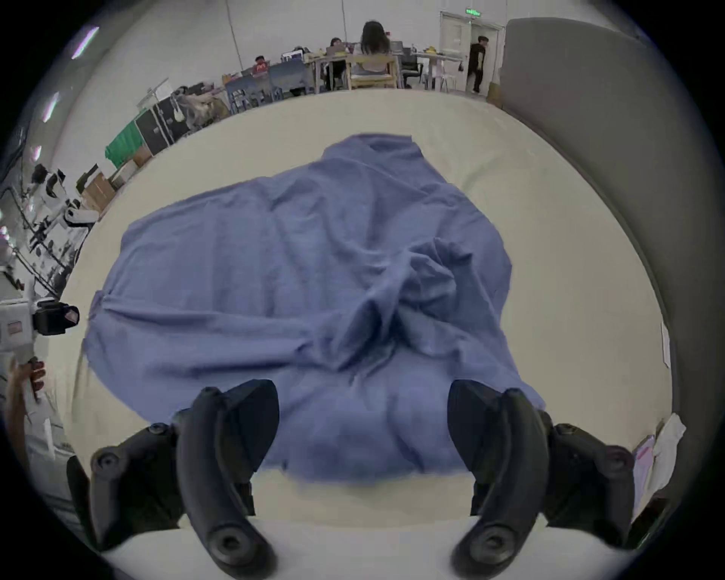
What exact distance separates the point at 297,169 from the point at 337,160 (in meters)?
0.071

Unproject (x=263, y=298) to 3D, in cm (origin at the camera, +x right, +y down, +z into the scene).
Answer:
(-9.3, 0.7, 19.0)

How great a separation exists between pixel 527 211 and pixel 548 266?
0.096 meters

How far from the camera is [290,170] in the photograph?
292 millimetres

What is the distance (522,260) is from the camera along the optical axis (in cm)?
19.0

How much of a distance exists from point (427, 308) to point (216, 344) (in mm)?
165

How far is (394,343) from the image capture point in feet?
0.541

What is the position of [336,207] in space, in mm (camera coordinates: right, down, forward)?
(-29, -94, 231)

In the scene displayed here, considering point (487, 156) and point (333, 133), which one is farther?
point (333, 133)

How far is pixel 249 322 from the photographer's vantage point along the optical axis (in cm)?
13.5

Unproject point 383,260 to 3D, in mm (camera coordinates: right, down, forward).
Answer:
(18, -25, 178)

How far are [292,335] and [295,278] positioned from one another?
78 millimetres

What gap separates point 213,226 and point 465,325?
13.12 inches

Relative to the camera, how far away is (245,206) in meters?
0.261

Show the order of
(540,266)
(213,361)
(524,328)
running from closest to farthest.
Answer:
(213,361)
(524,328)
(540,266)

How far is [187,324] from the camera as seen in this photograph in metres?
0.137

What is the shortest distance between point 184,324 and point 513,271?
1.015ft

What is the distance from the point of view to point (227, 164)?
366 millimetres

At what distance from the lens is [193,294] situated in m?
0.197

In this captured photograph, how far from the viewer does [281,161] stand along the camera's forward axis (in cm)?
32.7

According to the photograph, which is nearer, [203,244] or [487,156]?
[203,244]

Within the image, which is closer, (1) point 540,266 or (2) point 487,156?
(1) point 540,266

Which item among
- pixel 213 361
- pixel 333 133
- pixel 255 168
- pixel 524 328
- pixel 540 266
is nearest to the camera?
pixel 213 361
